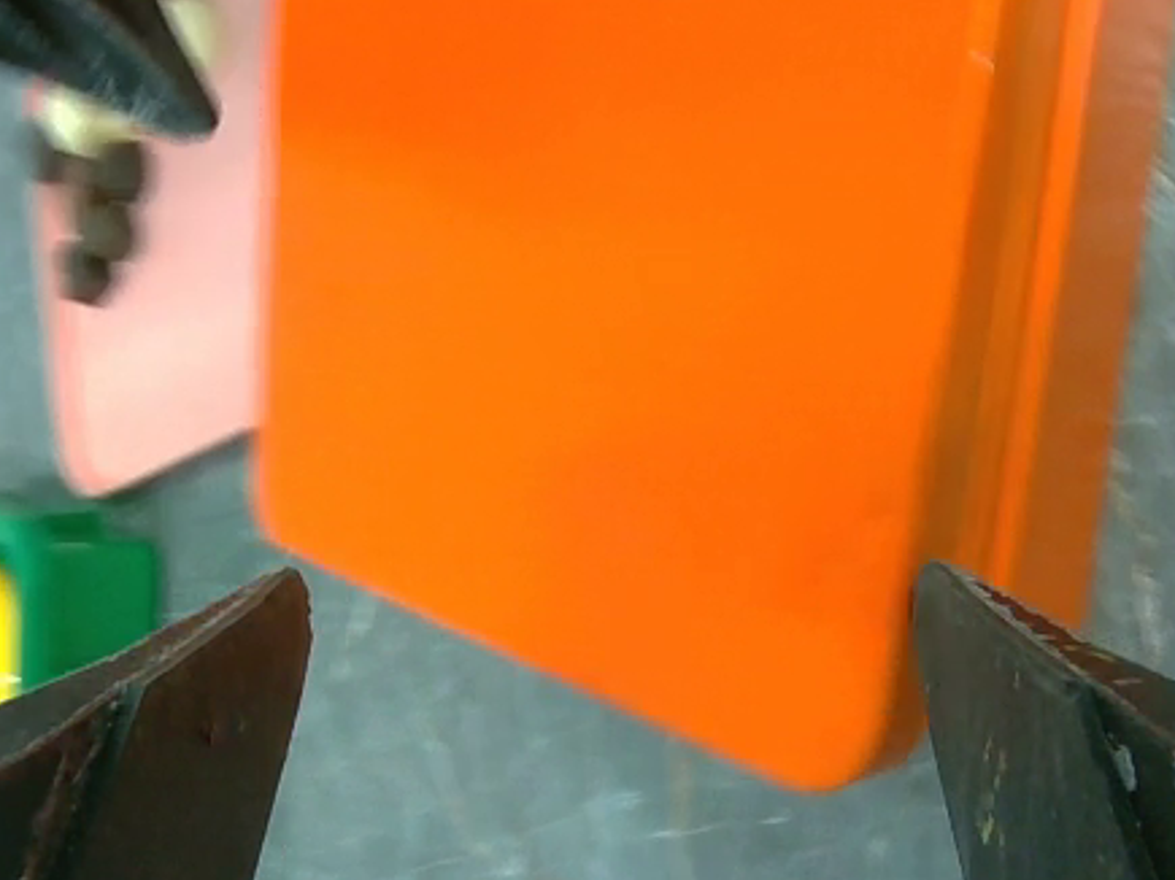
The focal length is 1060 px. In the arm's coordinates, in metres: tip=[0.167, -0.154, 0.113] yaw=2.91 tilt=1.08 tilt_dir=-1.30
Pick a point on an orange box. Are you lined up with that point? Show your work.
Orange box: at (717, 139)
Going straight down, the gripper lands at: (757, 572)
Offset right in the picture: about -0.007 m
Offset up in the picture: about 0.074 m
Picture right, in the arm's axes = (cos(yaw), sin(yaw)) = (cos(2.91), sin(2.91)) = (-0.973, 0.230)
Picture up, in the arm's axes = (-sin(yaw), cos(yaw)) = (-0.230, -0.973)
Move = offset right * picture right + offset up * picture up = -0.007 * (-0.973, 0.230) + 0.074 * (-0.230, -0.973) = (-0.010, -0.074) m
Goal = tip + move = (0.167, -0.154) + (-0.010, -0.074) = (0.157, -0.228) m
Length of the move = sqrt((-0.010)^2 + (-0.074)^2) = 0.075 m
Lined up (within 0.02 m)? 0.075 >= 0.02, so no
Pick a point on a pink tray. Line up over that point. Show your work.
Pink tray: at (152, 373)
Going straight down, the gripper lands at: (757, 572)
Offset right in the picture: about -0.353 m
Offset up in the picture: about 0.059 m
Picture right, in the arm's axes = (cos(yaw), sin(yaw)) = (cos(2.91), sin(2.91)) = (-0.973, 0.230)
Picture up, in the arm's axes = (-sin(yaw), cos(yaw)) = (-0.230, -0.973)
Move = offset right * picture right + offset up * picture up = -0.353 * (-0.973, 0.230) + 0.059 * (-0.230, -0.973) = (0.330, -0.139) m
Goal = tip + move = (0.167, -0.154) + (0.330, -0.139) = (0.497, -0.293) m
Length of the move = sqrt(0.330^2 + (-0.139)^2) = 0.358 m
Already lined up (within 0.02 m)? 0.358 >= 0.02, so no
